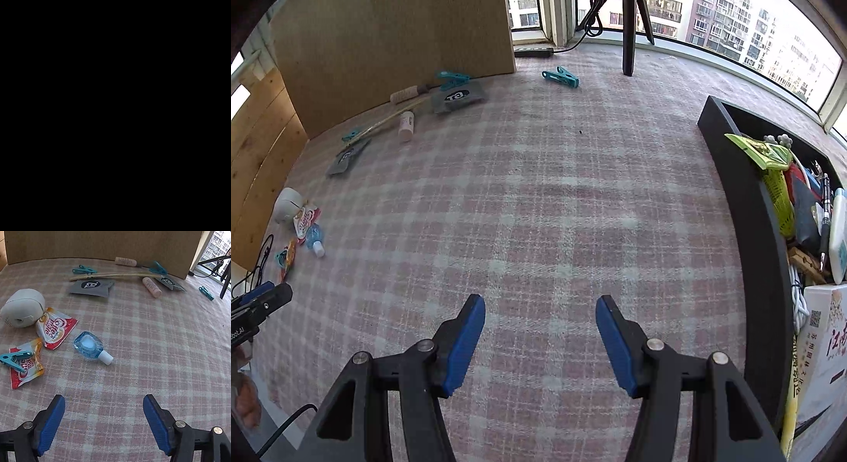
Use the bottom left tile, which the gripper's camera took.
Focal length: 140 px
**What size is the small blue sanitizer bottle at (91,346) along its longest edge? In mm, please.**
I'd put the small blue sanitizer bottle at (91,346) at 56 mm.

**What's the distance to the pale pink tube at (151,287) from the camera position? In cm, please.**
Somewhere near 24.5 cm.

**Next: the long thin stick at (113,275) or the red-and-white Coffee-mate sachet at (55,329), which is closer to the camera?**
It's the red-and-white Coffee-mate sachet.

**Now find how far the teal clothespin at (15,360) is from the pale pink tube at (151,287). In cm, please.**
It's about 27.7 cm.

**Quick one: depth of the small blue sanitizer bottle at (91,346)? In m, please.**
It's about 0.179 m away.

